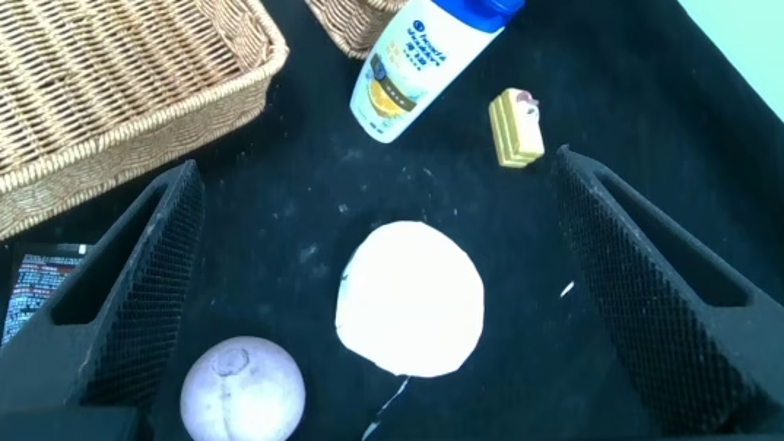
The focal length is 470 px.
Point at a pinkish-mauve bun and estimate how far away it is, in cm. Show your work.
Location: (243, 393)
Opposite edges: (181, 393), (303, 390)
Size in the image = sqrt((303 - 181)**2 + (393 - 390)**2) = 122 px
Physical size ~ 6.7 cm
Distance from the camera = focal length * physical size / size in the image = 470 * 6.7 / 122 = 25.8 cm
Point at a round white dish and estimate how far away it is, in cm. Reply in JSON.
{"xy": [409, 297], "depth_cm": 31.5}
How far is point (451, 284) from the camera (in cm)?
33.1
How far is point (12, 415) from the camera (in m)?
0.062
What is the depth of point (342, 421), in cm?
30.7
